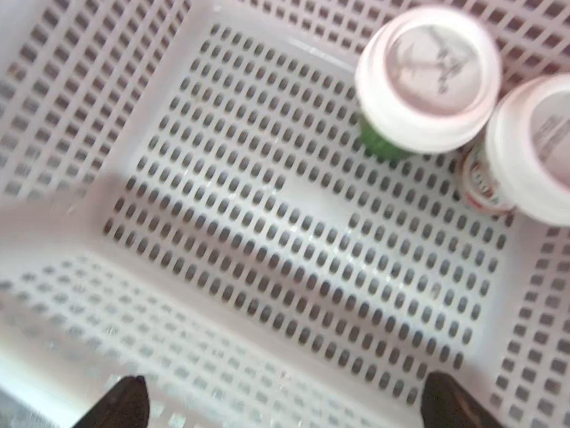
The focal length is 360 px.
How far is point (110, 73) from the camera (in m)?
0.224
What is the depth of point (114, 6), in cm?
21.0
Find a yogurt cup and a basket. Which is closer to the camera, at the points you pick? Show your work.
Yogurt cup: at (428, 67), depth ~ 18.9 cm
Basket: at (134, 205), depth ~ 25.3 cm
Compare the depths: 18.9 < 25.3
Answer: yogurt cup
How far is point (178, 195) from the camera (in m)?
0.251
